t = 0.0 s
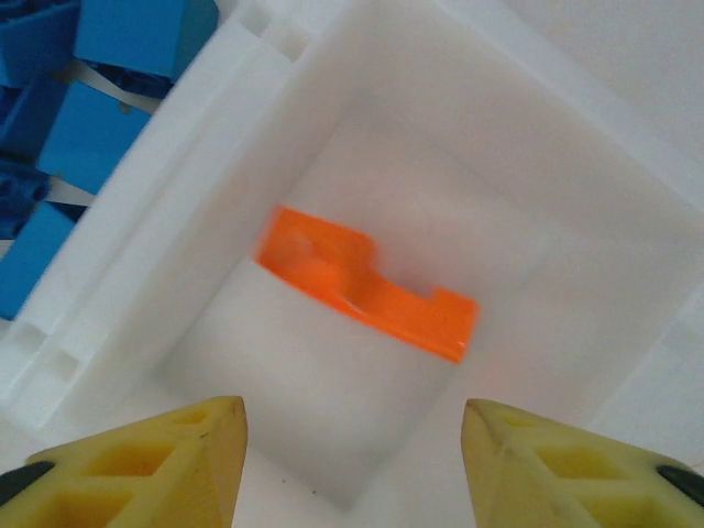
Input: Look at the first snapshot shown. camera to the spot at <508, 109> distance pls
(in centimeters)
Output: About 11.2 cm.
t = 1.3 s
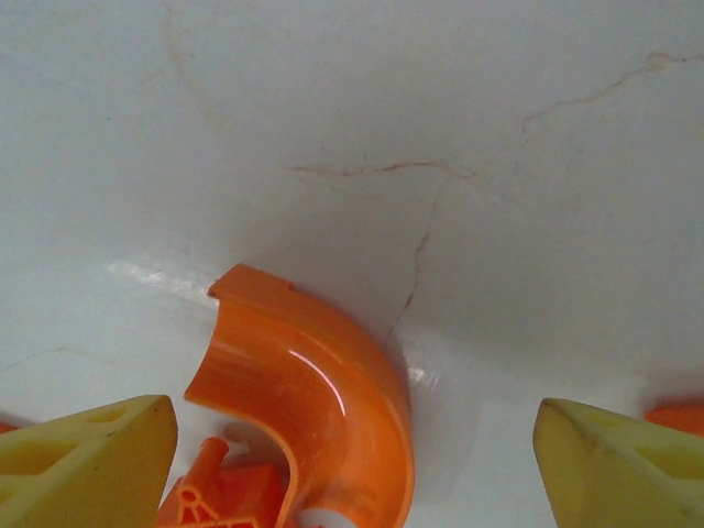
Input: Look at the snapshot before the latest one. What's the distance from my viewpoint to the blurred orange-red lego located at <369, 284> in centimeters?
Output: It's roughly 15.5 cm from the lens.
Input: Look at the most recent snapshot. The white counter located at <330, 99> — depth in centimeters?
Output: It's about 10.0 cm away.
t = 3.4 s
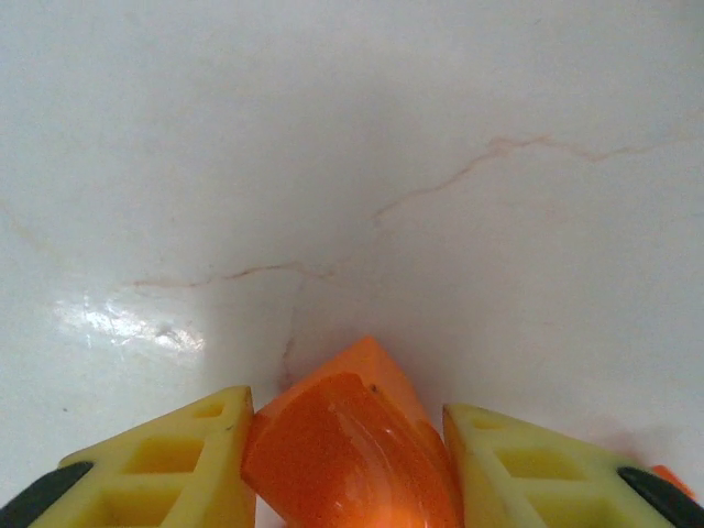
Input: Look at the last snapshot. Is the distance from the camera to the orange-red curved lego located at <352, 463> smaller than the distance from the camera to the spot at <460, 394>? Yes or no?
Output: Yes
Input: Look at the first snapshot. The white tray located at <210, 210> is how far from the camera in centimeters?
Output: Roughly 10.0 cm.
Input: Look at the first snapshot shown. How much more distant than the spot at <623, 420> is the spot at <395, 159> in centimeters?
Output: Around 6.7 cm, I think.
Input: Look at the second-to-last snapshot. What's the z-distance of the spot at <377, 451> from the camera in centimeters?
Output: Around 10.5 cm.
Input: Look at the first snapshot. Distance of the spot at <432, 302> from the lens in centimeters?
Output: It's 15.8 cm away.
